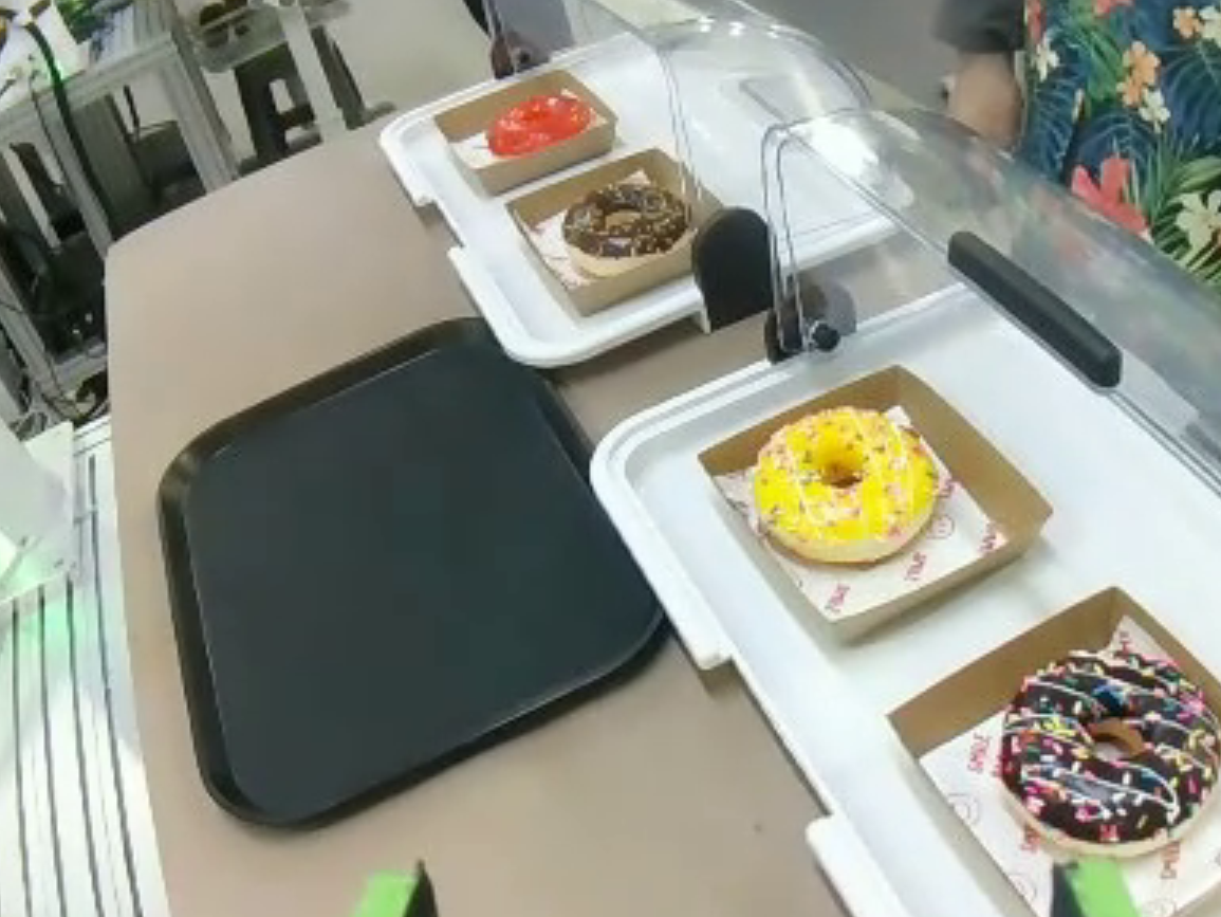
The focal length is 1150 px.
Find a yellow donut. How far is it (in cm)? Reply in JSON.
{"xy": [838, 483], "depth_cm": 58.1}
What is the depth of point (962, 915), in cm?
43.5
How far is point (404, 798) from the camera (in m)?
0.527
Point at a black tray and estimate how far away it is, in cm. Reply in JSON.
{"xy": [398, 563], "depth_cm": 63.6}
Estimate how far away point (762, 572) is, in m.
0.577
